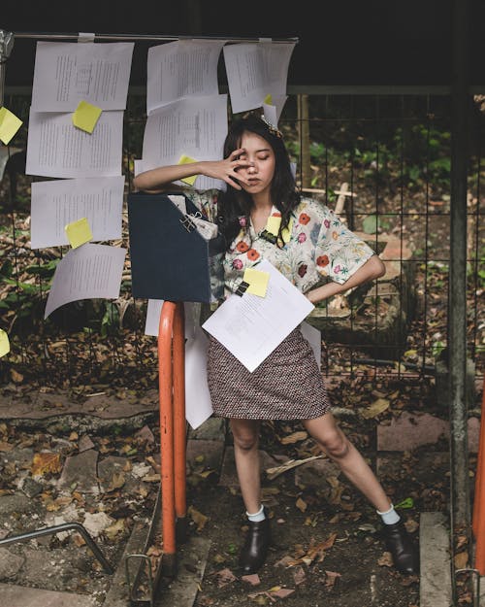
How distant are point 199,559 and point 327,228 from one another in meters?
1.58

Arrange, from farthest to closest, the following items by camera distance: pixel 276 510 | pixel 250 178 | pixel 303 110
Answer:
pixel 303 110 → pixel 276 510 → pixel 250 178

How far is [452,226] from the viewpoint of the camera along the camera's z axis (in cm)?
374

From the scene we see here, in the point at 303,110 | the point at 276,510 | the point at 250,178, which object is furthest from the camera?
the point at 303,110

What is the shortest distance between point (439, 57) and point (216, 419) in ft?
7.31

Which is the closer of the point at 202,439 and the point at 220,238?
the point at 220,238

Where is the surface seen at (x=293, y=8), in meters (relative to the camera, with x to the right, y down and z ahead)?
(0.22, -1.26, 3.67)

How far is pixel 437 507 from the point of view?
13.3 feet

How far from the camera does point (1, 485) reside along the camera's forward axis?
4.34 m

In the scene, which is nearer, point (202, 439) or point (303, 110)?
point (202, 439)

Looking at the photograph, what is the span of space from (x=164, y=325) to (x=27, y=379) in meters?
2.24

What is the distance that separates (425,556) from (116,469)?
1.68 metres

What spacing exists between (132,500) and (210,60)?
84.3 inches

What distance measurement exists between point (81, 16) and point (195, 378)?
5.44 feet

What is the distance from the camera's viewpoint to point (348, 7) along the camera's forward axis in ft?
12.0

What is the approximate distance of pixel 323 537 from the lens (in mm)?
3965

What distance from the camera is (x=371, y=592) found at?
11.7ft

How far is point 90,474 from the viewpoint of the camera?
442 cm

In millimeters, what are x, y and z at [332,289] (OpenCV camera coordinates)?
(355, -54, 3385)

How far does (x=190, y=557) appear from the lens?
3812 millimetres

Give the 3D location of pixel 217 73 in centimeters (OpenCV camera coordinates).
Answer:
(-11, -104, 386)

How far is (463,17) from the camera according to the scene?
349 centimetres
